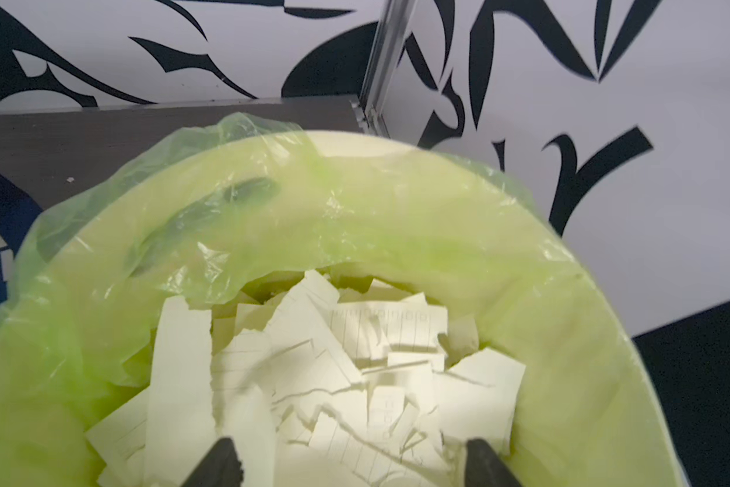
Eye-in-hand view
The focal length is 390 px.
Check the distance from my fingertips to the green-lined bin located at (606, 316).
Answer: About 0.142 metres
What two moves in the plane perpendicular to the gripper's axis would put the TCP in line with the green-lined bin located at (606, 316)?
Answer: Right: 0.111 metres; down: 0.025 metres
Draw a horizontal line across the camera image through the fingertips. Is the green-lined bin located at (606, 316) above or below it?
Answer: Above
